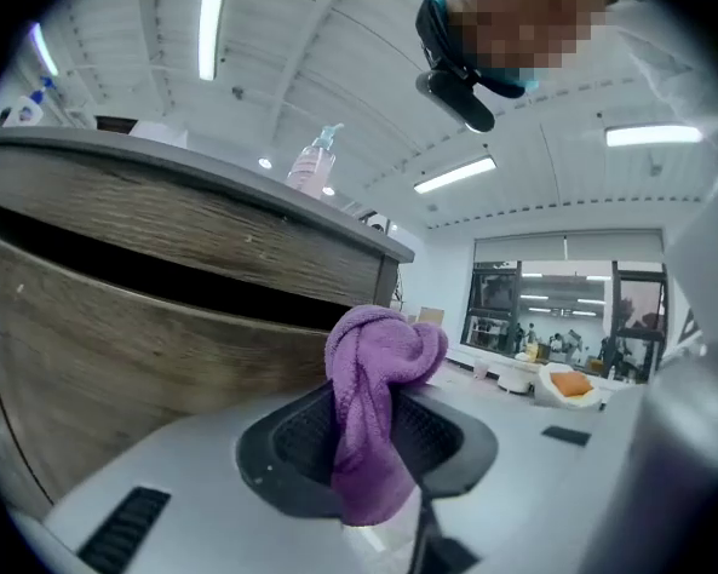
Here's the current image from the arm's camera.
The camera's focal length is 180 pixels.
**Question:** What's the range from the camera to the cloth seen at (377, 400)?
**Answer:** Close to 0.08 meters.

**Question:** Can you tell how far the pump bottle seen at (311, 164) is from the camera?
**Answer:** Depth: 0.21 meters.

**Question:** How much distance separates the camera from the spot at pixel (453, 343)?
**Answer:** Depth: 3.40 meters.

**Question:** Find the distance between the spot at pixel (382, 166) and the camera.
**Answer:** I'd say 2.69 meters.

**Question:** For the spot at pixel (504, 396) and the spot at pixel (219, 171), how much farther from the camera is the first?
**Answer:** by 1.59 meters

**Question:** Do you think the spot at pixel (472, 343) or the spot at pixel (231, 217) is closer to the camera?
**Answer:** The spot at pixel (231, 217) is the nearer one.

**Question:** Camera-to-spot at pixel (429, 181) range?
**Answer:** Around 2.27 meters.

